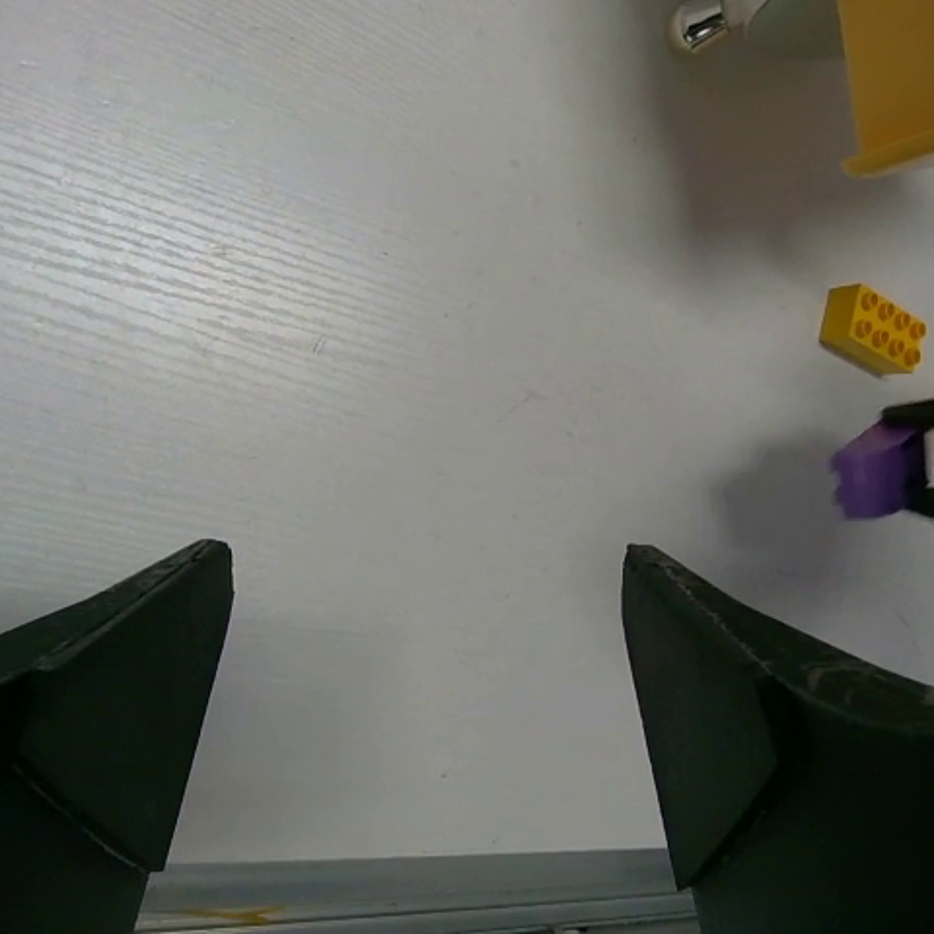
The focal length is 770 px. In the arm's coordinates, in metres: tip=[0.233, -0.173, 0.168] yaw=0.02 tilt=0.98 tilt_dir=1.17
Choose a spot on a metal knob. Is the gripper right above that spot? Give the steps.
Metal knob: at (701, 34)
Going straight down, the gripper lands at: (223, 510)
Offset right in the picture ≈ 0.216 m
Offset up in the picture ≈ 0.220 m
Picture right, in the arm's axes = (cos(yaw), sin(yaw)) = (cos(0.02), sin(0.02)) = (1.000, 0.020)
Picture up, in the arm's axes = (-sin(yaw), cos(yaw)) = (-0.020, 1.000)
Move = offset right * picture right + offset up * picture up = 0.216 * (1.000, 0.020) + 0.220 * (-0.020, 1.000) = (0.212, 0.224) m
Goal = tip + move = (0.233, -0.173) + (0.212, 0.224) = (0.445, 0.051) m
Distance to move = sqrt(0.212^2 + 0.224^2) = 0.308 m
Lined up (within 0.02 m)? 0.308 >= 0.02, so no
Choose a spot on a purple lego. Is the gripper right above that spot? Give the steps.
Purple lego: at (882, 471)
Going straight down, the gripper lands at: (223, 510)
Offset right in the picture ≈ 0.257 m
Offset up in the picture ≈ 0.013 m
Picture right, in the arm's axes = (cos(yaw), sin(yaw)) = (cos(0.02), sin(0.02)) = (1.000, 0.020)
Picture up, in the arm's axes = (-sin(yaw), cos(yaw)) = (-0.020, 1.000)
Move = offset right * picture right + offset up * picture up = 0.257 * (1.000, 0.020) + 0.013 * (-0.020, 1.000) = (0.257, 0.018) m
Goal = tip + move = (0.233, -0.173) + (0.257, 0.018) = (0.490, -0.155) m
Distance to move = sqrt(0.257^2 + 0.018^2) = 0.258 m
Lined up (within 0.02 m)? 0.258 >= 0.02, so no
